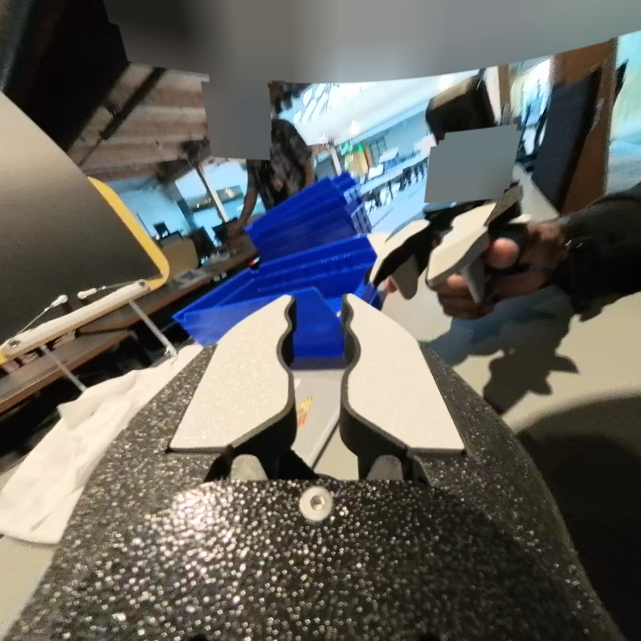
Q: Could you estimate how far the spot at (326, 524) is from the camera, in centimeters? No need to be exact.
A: From where the picture was taken, the spot at (326, 524) is about 5 centimeters away.
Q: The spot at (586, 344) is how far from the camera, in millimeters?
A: From where the picture was taken, the spot at (586, 344) is about 231 millimeters away.
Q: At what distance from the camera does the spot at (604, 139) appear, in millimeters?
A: From the lens, the spot at (604, 139) is about 1084 millimeters away.
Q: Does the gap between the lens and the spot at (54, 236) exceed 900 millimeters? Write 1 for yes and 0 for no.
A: 0
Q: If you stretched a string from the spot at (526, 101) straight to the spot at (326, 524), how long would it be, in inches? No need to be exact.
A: The 3D distance between the spot at (526, 101) and the spot at (326, 524) comes to 215 inches.
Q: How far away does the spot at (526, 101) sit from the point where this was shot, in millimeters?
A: The distance between the lens and the spot at (526, 101) is 3645 millimeters.
